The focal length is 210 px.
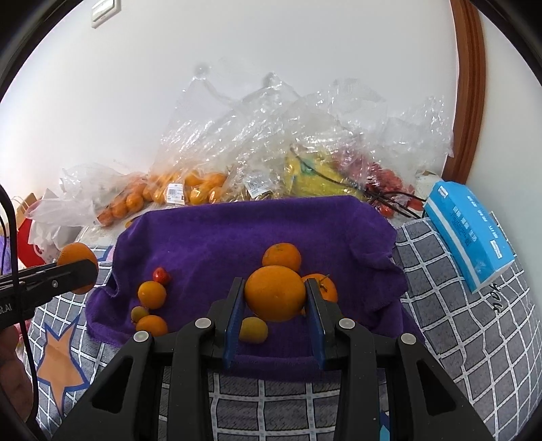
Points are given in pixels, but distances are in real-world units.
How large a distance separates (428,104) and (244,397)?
50.3 centimetres

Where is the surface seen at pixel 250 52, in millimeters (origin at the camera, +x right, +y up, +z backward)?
(-43, 315, -267)

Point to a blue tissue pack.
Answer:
[469,234]

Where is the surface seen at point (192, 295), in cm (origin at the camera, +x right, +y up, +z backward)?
(-9.6, -7.4, -22.2)

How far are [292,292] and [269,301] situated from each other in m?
0.01

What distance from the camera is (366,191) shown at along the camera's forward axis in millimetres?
293

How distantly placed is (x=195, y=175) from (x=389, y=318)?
36.0 cm

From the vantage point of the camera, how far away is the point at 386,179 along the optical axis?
11.60 inches

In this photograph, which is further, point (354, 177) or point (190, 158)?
point (190, 158)

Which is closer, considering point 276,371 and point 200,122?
point 276,371

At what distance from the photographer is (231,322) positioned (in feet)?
0.27

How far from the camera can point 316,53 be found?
26.7 centimetres

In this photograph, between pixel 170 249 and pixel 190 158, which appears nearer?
pixel 170 249

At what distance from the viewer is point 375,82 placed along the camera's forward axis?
0.970ft

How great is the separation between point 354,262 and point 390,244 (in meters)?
0.05

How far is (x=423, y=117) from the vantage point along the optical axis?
0.26m

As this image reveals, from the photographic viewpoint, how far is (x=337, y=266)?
233 millimetres

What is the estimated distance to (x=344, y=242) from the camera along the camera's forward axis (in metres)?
0.25
